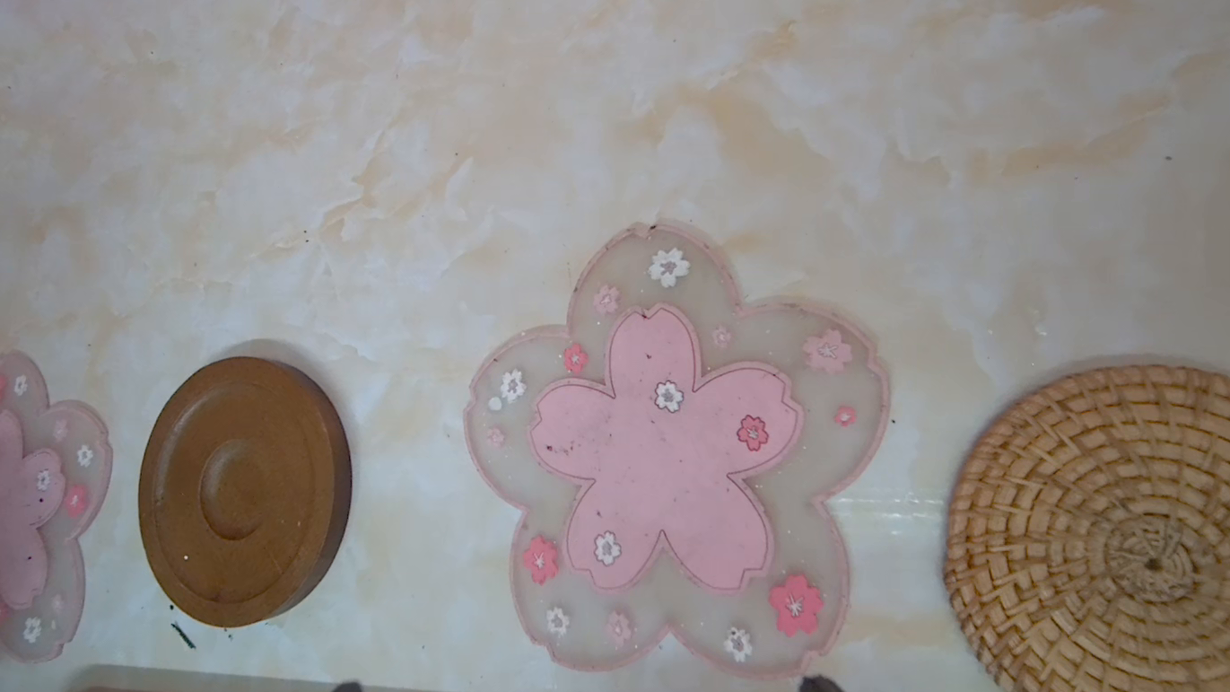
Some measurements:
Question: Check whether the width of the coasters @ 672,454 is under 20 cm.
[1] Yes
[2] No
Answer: 1

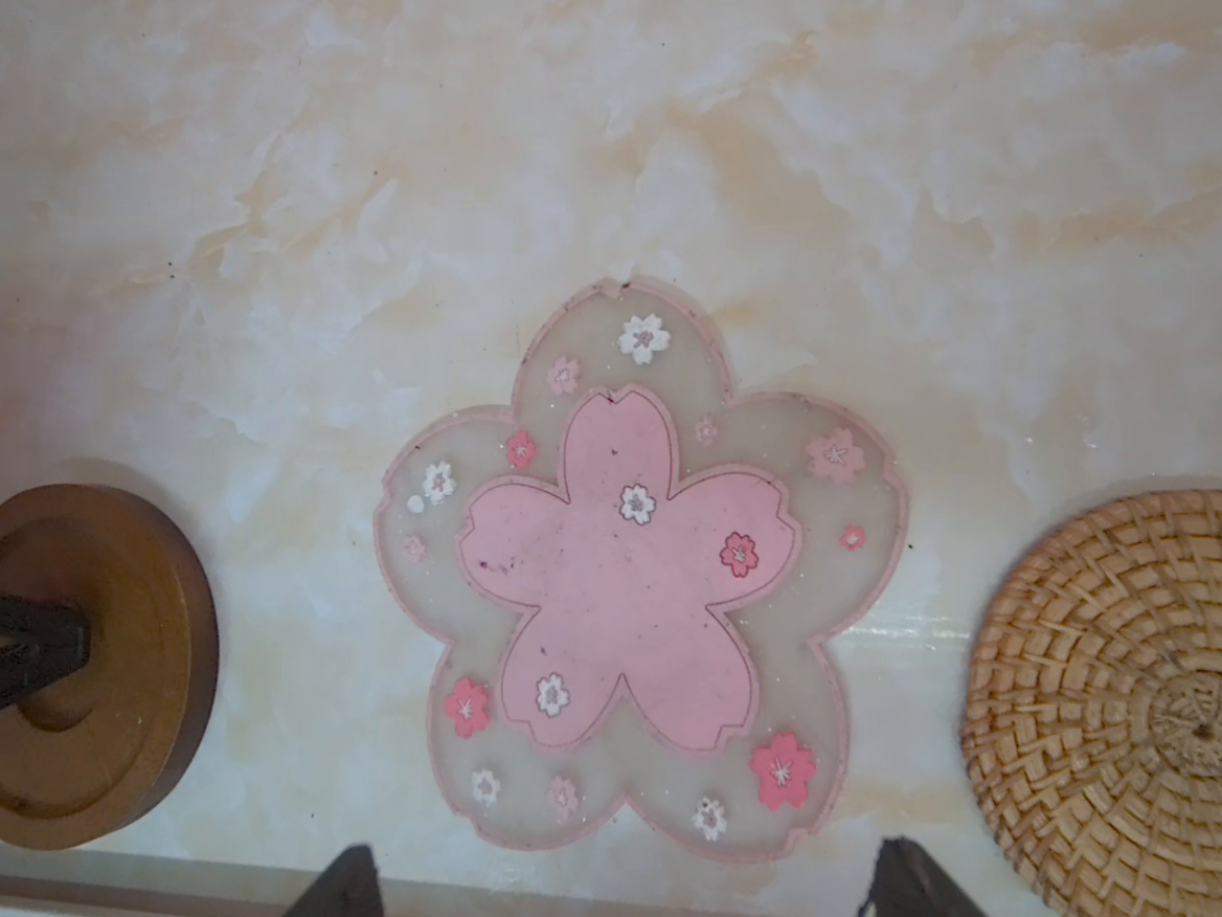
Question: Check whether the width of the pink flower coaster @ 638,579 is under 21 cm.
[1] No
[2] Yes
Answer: 2

